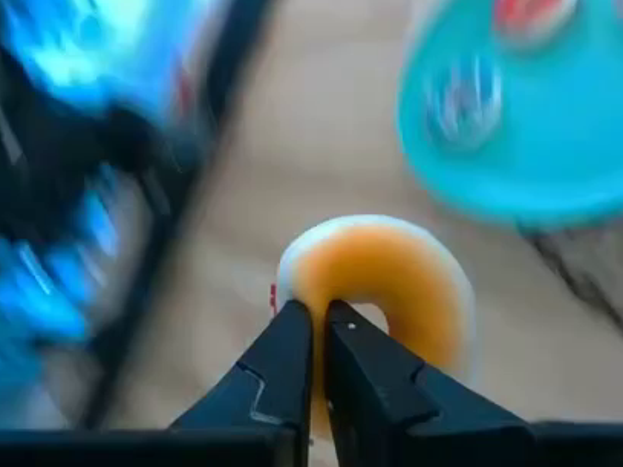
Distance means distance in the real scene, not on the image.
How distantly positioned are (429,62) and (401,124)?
5.0cm

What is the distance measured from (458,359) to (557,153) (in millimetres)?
214

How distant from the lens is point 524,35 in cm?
30.6

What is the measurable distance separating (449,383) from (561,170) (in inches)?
9.62

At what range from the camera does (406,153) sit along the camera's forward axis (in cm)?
32.0

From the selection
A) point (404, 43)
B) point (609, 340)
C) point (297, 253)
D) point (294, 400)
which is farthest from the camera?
point (404, 43)

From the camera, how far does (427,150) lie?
1.057ft

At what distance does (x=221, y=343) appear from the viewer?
0.430 m

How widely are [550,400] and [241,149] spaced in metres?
0.356

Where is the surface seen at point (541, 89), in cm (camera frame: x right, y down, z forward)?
(13.4, -8.4, 30.2)

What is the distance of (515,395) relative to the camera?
0.265m

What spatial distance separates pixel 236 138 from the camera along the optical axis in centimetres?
51.2

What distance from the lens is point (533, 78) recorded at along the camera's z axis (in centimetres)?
30.7

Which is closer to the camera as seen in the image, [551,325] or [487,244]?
[551,325]

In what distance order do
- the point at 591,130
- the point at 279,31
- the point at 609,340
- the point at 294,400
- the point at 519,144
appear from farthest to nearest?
the point at 279,31 → the point at 519,144 → the point at 591,130 → the point at 609,340 → the point at 294,400

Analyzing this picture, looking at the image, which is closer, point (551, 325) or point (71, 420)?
point (551, 325)

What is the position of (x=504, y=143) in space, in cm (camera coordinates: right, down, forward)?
(11.4, -5.4, 30.6)

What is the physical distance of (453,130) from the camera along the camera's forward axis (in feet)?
1.030

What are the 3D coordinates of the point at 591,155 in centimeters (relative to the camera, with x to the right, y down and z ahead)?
(14.7, -4.1, 27.1)

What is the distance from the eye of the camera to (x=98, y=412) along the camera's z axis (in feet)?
1.625

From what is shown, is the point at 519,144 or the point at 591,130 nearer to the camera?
the point at 591,130

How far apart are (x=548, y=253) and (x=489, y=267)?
34mm

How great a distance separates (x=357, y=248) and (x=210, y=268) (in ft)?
1.245
